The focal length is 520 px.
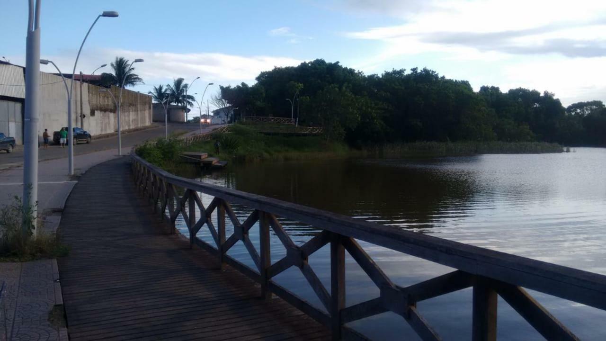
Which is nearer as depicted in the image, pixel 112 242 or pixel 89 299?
pixel 89 299

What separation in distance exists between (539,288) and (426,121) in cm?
7008

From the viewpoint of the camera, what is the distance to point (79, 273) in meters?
6.24

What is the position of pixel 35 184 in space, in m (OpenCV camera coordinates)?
(-3.71, 0.20, 7.23)

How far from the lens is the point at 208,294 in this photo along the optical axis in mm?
5469

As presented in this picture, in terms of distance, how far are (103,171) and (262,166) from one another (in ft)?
66.5

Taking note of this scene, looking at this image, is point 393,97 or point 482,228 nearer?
point 482,228

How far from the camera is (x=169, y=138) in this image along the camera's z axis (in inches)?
1435

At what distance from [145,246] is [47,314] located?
318 centimetres

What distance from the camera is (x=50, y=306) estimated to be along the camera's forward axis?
16.1ft

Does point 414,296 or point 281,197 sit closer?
point 414,296

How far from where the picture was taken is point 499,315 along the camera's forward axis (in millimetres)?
6871

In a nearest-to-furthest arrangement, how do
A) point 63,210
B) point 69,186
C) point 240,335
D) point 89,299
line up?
point 240,335 → point 89,299 → point 63,210 → point 69,186

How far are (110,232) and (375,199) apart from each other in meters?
13.1

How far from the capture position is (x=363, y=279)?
8453 millimetres

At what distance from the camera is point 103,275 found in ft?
20.2

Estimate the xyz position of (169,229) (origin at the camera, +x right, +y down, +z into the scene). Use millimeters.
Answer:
(-2381, 1062, 9305)

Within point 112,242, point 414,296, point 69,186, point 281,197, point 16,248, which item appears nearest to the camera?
point 414,296

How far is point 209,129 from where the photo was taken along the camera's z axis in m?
61.8

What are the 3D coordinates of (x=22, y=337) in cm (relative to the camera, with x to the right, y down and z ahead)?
(-223, 133, 415)

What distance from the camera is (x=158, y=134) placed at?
60.8 meters

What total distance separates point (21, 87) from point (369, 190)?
103 ft

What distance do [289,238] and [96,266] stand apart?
9.94ft
